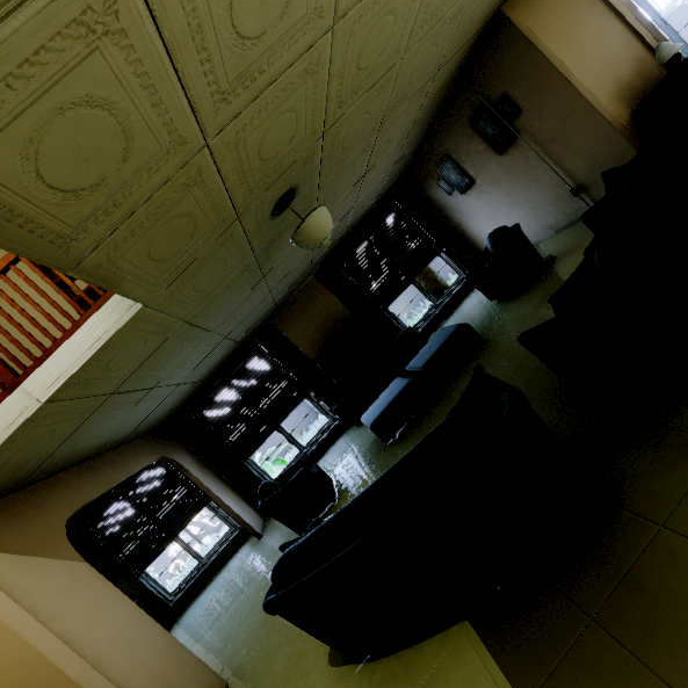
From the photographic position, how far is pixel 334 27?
216 cm

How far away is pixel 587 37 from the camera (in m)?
4.49

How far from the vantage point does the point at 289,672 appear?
295cm

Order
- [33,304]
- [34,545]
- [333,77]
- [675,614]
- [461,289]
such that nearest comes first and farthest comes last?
[675,614], [333,77], [33,304], [34,545], [461,289]

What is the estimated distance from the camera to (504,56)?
476 centimetres

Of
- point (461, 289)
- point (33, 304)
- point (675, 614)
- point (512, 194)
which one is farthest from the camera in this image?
point (461, 289)

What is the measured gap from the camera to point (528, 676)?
1564 mm

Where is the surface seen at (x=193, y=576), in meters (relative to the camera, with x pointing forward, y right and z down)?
(7.30, -3.00, 4.63)

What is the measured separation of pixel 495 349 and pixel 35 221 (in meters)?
4.46

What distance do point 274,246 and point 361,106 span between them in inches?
67.4

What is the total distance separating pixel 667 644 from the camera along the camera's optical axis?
4.25 ft

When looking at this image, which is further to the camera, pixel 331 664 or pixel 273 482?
pixel 273 482

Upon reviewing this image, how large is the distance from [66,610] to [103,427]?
185cm

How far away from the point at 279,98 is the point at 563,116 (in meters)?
4.33

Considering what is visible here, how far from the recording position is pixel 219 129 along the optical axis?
6.61ft

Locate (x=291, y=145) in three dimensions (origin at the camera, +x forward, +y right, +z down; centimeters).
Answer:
(282, -39, -149)

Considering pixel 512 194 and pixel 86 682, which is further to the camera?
pixel 512 194

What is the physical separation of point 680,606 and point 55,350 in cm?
399

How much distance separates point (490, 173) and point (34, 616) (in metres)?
7.84

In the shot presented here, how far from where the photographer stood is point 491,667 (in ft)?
5.63

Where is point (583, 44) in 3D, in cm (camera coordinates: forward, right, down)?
(448, 284, -354)

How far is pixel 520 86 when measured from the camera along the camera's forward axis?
490cm

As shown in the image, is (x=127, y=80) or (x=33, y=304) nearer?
(x=127, y=80)
